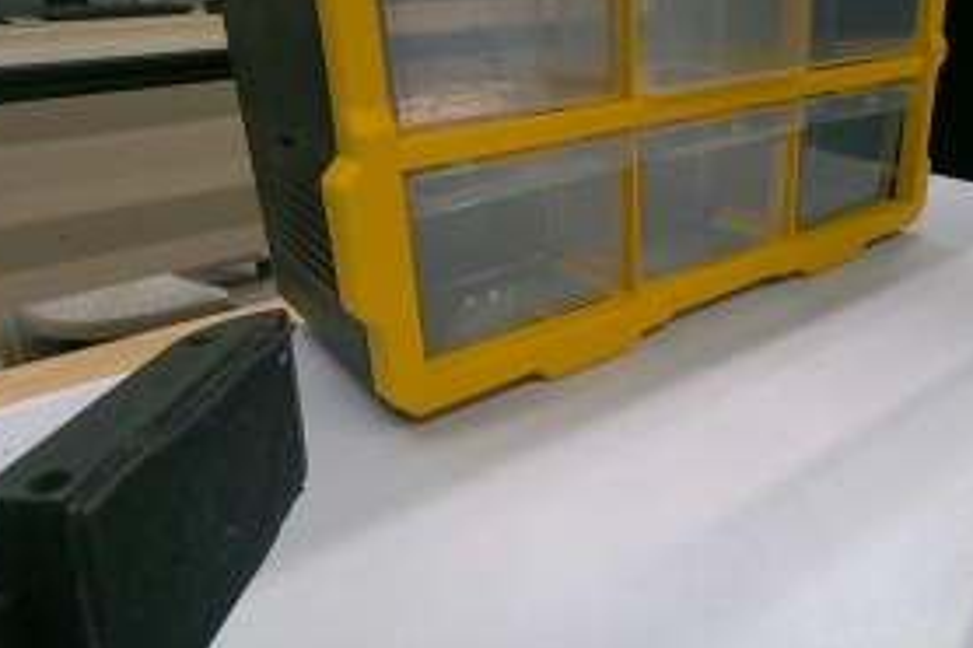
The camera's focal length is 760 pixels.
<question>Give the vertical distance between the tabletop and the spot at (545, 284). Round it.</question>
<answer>Its height is 0.04 metres.</answer>
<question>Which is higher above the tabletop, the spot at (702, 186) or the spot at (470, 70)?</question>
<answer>It's the spot at (470, 70).</answer>
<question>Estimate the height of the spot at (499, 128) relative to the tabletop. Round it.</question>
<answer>Its height is 0.12 metres.</answer>
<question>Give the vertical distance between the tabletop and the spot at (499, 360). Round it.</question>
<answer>It's 0.02 metres up.</answer>
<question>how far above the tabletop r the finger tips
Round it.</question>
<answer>The tips are 0.12 metres up.</answer>
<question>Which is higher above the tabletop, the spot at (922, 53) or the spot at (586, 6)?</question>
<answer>The spot at (586, 6) is higher.</answer>
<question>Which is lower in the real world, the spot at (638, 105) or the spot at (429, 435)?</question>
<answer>It's the spot at (429, 435).</answer>
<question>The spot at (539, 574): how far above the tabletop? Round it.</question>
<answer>Its height is 0.00 metres.</answer>
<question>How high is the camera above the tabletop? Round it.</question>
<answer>It's 0.18 metres up.</answer>
